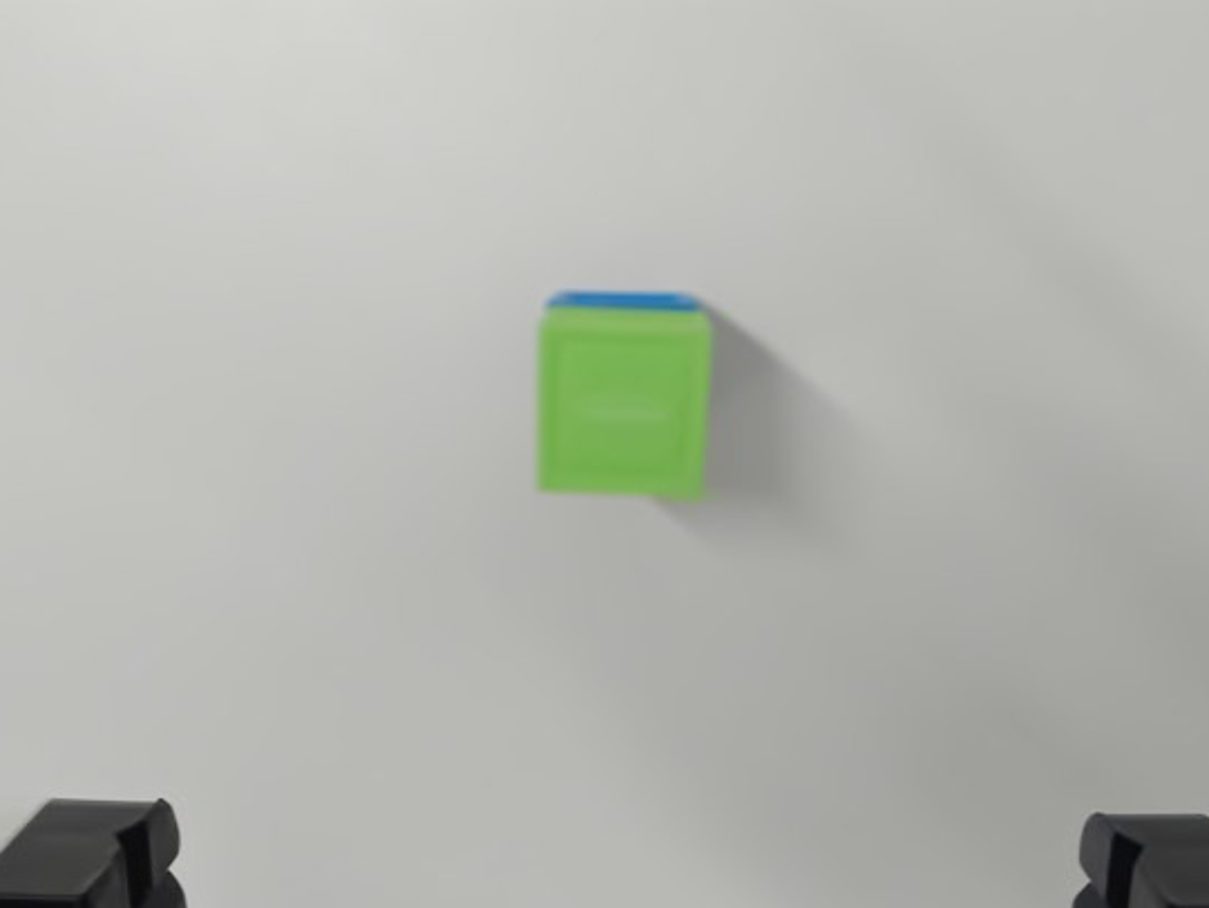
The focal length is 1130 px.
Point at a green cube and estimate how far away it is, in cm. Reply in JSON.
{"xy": [622, 356], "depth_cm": 35.3}
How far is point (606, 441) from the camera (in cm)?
36.0
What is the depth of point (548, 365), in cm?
35.3
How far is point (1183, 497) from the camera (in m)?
0.475
